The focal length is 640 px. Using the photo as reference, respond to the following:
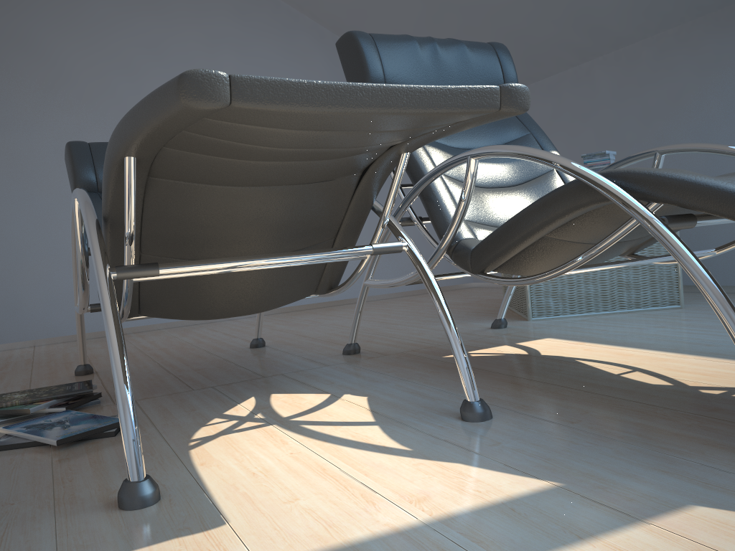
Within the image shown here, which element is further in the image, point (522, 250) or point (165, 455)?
point (522, 250)

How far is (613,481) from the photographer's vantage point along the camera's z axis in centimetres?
106

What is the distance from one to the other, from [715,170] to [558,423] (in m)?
2.68

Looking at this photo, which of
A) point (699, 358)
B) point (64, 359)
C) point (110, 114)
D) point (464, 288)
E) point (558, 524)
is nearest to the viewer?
point (558, 524)

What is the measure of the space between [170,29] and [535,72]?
2545 mm

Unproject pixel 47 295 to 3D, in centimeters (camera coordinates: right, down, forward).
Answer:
(-201, 13, 401)

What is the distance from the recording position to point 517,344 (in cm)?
247

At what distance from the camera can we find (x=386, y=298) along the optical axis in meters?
5.12

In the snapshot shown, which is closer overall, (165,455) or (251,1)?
(165,455)

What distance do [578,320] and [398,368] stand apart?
116 centimetres

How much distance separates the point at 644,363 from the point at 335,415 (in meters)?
0.97

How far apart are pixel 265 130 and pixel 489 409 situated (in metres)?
0.84

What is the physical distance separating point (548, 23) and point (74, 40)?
2999 mm

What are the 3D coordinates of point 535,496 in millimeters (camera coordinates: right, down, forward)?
(271, 357, 1027)

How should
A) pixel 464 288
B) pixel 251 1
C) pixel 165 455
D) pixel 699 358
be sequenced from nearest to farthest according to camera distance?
pixel 165 455, pixel 699 358, pixel 251 1, pixel 464 288

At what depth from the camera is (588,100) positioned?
13.7ft

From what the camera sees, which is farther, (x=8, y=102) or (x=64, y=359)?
(x=8, y=102)

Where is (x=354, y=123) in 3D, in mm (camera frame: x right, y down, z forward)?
(-22, -252, 1055)

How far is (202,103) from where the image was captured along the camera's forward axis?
0.87 m

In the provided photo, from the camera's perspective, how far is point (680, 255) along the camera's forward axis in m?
1.21

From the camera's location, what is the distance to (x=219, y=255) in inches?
66.2

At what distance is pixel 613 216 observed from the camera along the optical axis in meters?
1.59

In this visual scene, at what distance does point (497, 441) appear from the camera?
132cm
